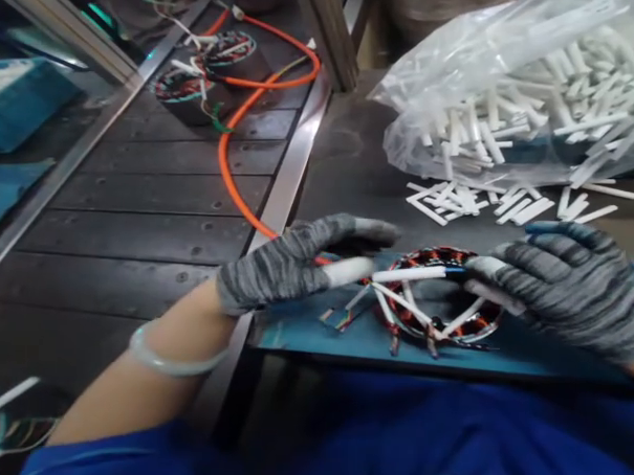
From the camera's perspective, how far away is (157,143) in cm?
71.5

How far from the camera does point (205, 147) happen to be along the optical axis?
2.128 feet

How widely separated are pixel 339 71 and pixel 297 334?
567 millimetres

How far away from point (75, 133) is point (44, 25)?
0.27 m

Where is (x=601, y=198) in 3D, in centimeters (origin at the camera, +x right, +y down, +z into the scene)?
(37.7, -6.8, 37.6)

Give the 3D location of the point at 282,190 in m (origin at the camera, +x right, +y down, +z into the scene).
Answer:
(-0.051, -0.101, 0.538)

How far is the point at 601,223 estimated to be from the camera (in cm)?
35.5

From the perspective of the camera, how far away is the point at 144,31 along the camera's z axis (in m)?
1.35

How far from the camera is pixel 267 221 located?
515 millimetres

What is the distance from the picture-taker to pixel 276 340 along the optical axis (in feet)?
1.35

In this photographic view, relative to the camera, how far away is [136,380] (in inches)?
11.16

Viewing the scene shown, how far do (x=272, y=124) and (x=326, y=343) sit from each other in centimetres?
52.4

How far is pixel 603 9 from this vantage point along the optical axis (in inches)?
8.12

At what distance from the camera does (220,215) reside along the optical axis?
558 mm

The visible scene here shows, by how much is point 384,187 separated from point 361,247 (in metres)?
0.19

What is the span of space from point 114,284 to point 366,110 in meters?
0.56

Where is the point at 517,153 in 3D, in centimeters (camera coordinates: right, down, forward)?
(24.1, -13.4, 35.4)
